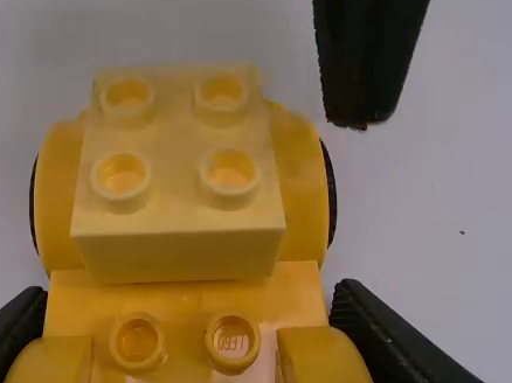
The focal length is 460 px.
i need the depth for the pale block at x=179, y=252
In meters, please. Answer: 0.070
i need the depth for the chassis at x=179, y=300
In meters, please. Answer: 0.077
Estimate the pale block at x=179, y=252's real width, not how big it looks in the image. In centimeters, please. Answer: 3.2
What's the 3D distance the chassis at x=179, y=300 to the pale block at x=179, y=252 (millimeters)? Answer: 11
